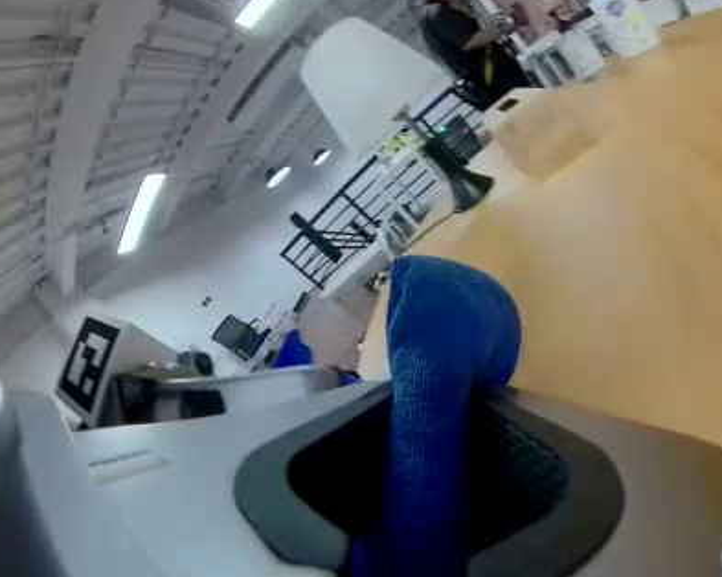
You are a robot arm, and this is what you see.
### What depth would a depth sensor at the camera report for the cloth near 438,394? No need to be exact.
9 centimetres.

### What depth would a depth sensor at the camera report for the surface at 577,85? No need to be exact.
38 centimetres.

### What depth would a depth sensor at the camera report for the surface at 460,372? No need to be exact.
9 centimetres.

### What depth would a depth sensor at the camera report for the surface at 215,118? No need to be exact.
307 centimetres.

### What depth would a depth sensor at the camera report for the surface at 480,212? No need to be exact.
40 centimetres.

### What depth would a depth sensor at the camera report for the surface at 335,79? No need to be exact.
35 centimetres.

